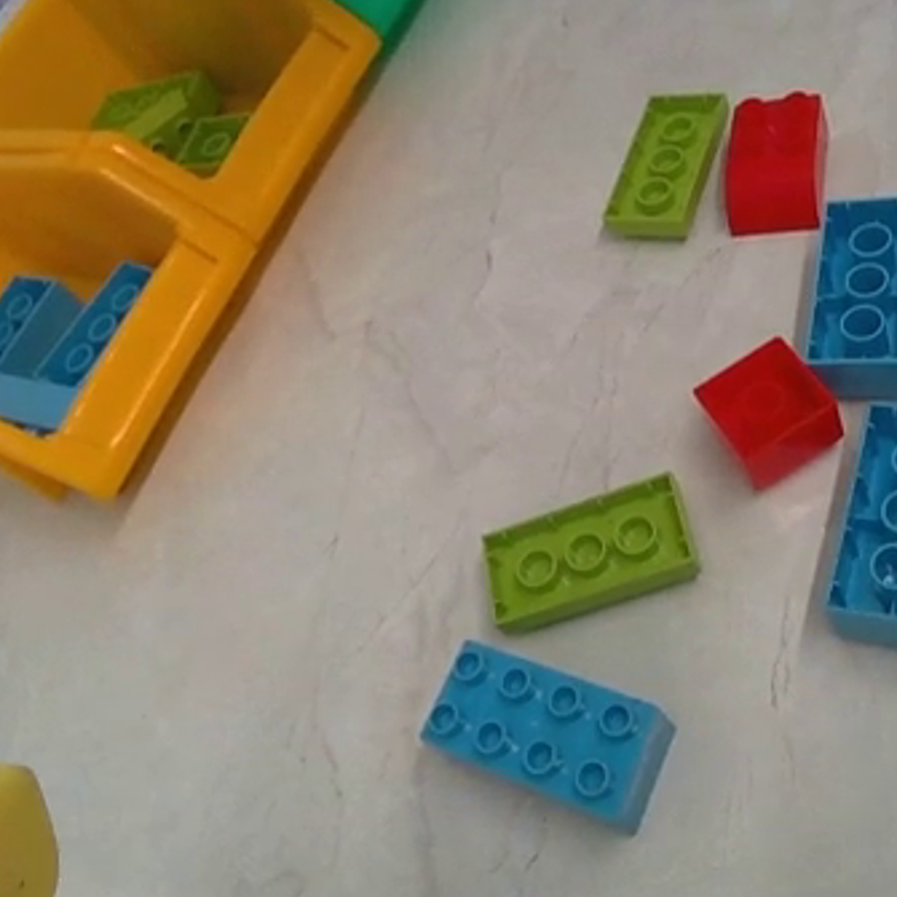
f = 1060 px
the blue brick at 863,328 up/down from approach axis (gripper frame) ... down: 4 cm
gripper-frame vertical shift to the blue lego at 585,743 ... down: 13 cm
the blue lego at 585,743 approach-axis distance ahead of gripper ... 14 cm
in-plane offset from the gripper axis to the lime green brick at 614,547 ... right: 1 cm, down: 10 cm
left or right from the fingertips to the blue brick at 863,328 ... right
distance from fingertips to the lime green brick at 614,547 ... 23 cm
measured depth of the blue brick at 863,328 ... 32 cm
